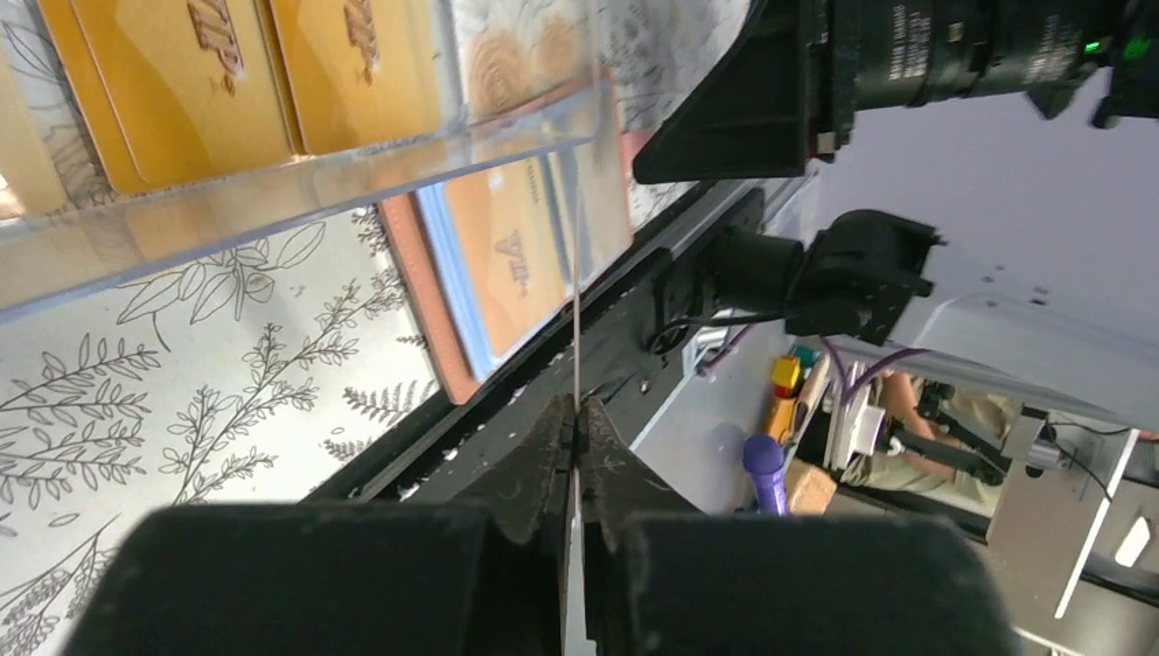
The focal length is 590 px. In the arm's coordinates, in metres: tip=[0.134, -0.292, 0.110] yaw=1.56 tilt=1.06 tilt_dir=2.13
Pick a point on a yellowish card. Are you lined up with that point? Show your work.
Yellowish card: pixel (356, 41)
Spot straight below the gripper: (326, 326)
Error right in the picture ≈ 0.022 m
Error up in the picture ≈ 0.090 m
Picture right, in the arm's axes = (cos(yaw), sin(yaw)) = (cos(1.56), sin(1.56)) = (0.011, 1.000)
Picture up, in the arm's axes = (-sin(yaw), cos(yaw)) = (-1.000, 0.011)
Move = error right × picture right + error up × picture up = 0.022 × (0.011, 1.000) + 0.090 × (-1.000, 0.011) = (-0.090, 0.023) m
Target = tip + move = (0.134, -0.292) + (-0.090, 0.023) = (0.044, -0.269) m
Distance to move = √((-0.090)² + 0.023²) = 0.093 m
Lined up (within 0.02 m)? 0.093 ≥ 0.02, so no
